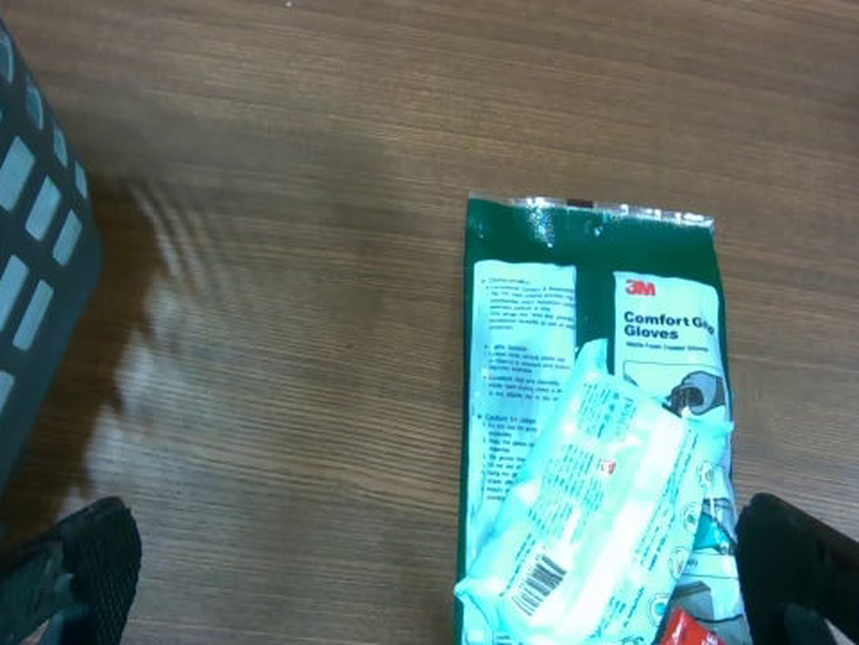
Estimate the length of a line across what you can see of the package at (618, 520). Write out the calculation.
Real size ≈ 7.2 cm
Edge pixels: (521, 470), (686, 556)
Size in the image = √((686 - 521)² + (556 - 470)²) = 186 px
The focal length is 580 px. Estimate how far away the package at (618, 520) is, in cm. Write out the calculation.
Distance = focal length · real size / size in the image = 580 · 7.2 / 186 = 22.5 cm
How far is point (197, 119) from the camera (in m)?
0.314
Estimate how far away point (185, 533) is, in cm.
24.7
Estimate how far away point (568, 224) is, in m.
0.313
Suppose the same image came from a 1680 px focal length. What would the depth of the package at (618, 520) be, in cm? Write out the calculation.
Distance = focal length · real size / size in the image = 1680 · 7.2 / 186 = 65.0 cm
